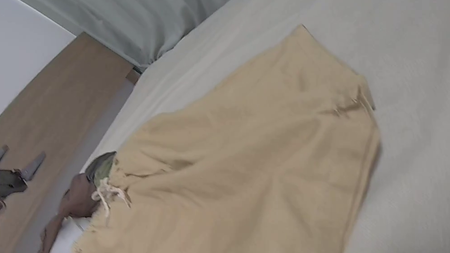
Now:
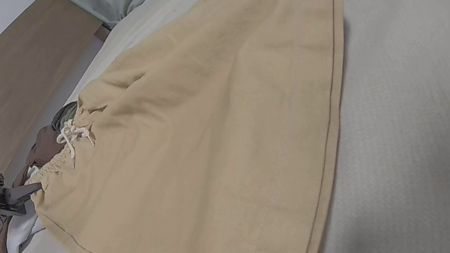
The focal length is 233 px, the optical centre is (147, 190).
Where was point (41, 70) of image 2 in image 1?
[74, 112]
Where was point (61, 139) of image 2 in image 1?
[96, 196]
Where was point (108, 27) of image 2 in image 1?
[139, 70]
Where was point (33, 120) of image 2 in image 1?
[65, 160]
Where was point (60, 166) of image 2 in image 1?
[95, 225]
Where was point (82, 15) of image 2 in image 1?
[114, 59]
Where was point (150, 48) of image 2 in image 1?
[187, 119]
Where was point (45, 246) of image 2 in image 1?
out of view
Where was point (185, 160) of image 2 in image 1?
out of view
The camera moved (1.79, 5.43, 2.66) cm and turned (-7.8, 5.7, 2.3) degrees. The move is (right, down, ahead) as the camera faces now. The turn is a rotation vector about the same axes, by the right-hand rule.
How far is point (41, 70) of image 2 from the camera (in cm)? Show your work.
In image 1: (74, 112)
Lens distortion: too large to triangulate
Estimated depth ≈ 101.6 cm
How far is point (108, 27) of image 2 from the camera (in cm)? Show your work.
In image 1: (139, 70)
Lens distortion: too large to triangulate
Estimated depth ≈ 123.5 cm
